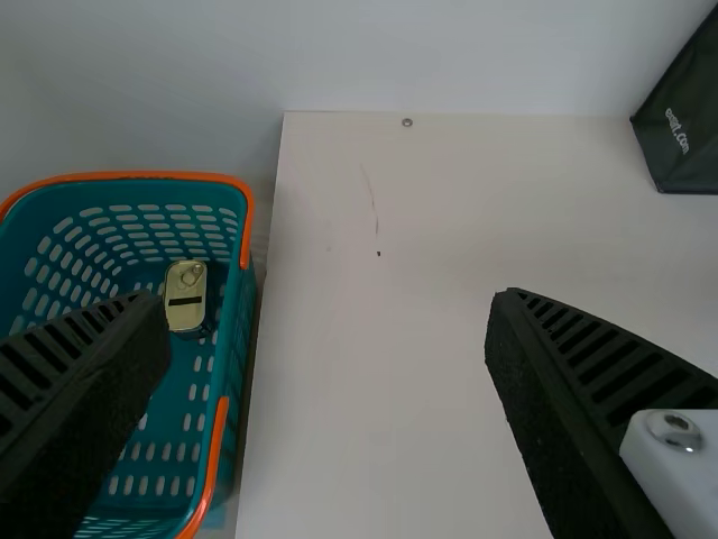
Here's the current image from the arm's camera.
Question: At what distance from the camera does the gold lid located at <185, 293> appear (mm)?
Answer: 577 millimetres, roughly.

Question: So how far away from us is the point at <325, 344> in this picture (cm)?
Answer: It's about 45.8 centimetres away.

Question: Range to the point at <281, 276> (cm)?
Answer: I'd estimate 49.3 centimetres.

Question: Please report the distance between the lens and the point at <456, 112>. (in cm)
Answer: About 61.2 centimetres from the camera.

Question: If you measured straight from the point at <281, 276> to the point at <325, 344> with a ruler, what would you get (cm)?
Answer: Estimated: 9.4 centimetres.

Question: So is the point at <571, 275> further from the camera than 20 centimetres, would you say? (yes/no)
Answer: yes

